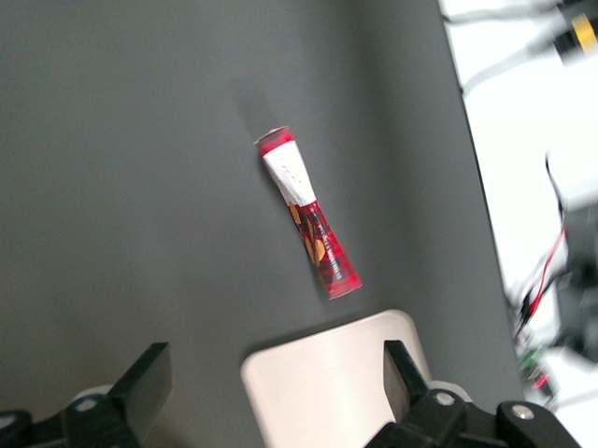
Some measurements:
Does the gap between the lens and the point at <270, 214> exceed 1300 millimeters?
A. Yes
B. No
B. No

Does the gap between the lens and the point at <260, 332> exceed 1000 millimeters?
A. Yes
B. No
B. No

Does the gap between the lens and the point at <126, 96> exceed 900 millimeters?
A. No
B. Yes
A. No

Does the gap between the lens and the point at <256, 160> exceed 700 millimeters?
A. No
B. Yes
A. No

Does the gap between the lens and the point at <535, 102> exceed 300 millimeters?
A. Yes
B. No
A. Yes

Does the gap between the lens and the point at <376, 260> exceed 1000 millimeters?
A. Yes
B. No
B. No

